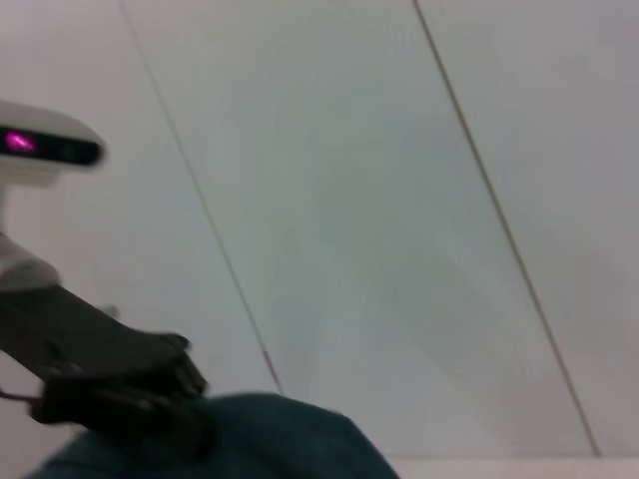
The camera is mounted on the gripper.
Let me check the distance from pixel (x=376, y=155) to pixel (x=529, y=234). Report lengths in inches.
5.9 inches
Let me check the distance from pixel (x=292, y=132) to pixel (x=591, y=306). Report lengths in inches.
12.4 inches
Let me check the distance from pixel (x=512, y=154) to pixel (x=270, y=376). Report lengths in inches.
15.8 inches
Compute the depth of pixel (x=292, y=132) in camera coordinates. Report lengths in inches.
23.5 inches
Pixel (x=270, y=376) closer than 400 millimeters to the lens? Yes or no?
no
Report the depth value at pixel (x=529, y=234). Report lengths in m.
0.470 meters
